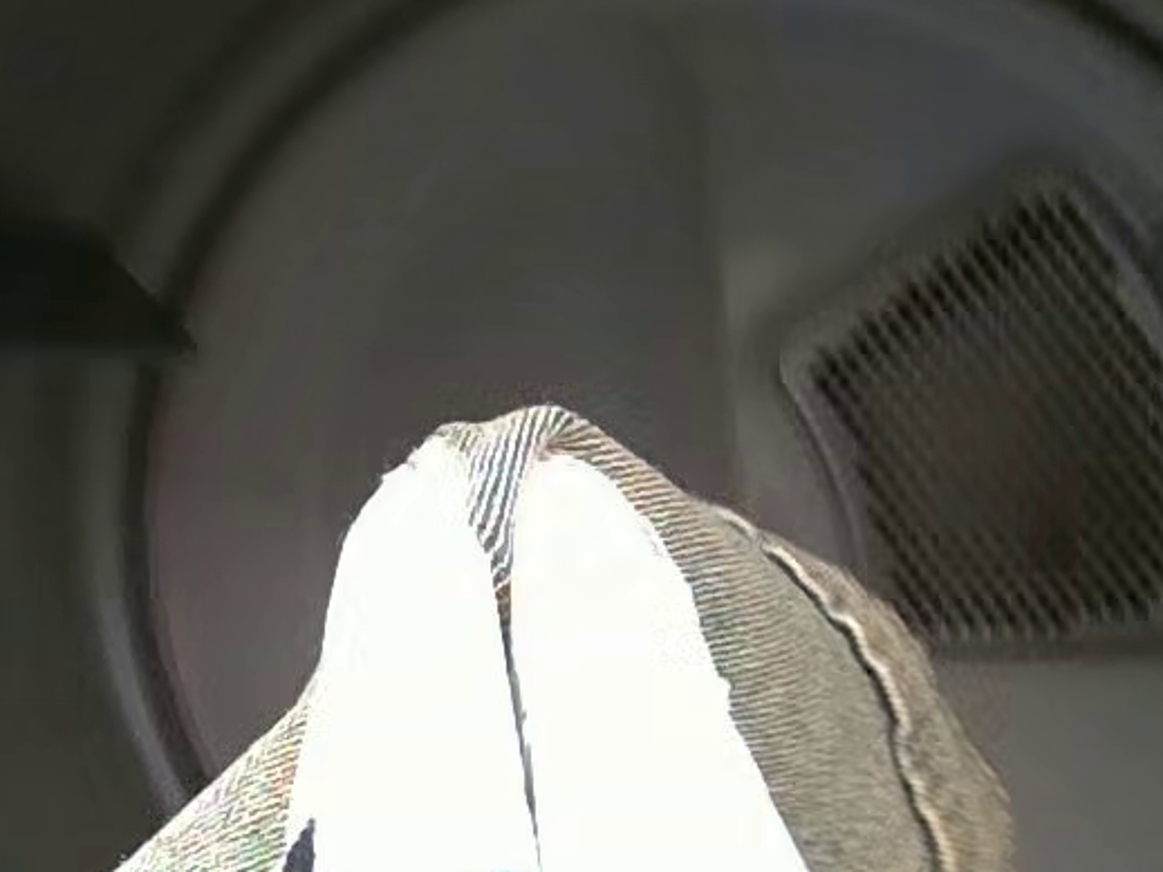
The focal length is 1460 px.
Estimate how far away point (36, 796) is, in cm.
76.0
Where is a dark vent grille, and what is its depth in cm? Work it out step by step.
Position in the image: (1007, 413)
Endpoints: (937, 246), (1099, 637)
Size in pixels = √((1099 - 937)² + (637 - 246)²) = 423 px
Physical size ≈ 19.9 cm
Distance from the camera = focal length · physical size / size in pixels = 1460 · 19.9 / 423 = 68.7 cm
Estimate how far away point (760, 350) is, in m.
0.73
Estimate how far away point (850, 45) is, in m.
0.67
